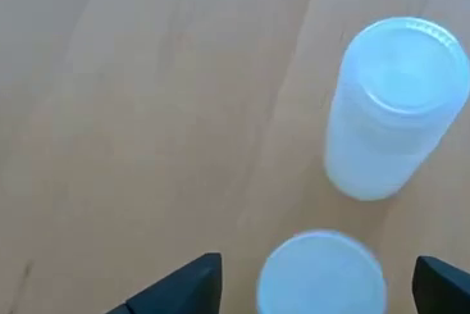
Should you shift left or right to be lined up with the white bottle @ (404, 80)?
right
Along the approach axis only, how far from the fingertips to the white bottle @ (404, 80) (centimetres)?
approximately 0.6cm
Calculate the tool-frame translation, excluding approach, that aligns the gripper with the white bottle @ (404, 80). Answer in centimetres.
right: 1.9cm and up: 5.0cm
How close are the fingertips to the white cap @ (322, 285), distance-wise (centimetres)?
approximately 2.4cm
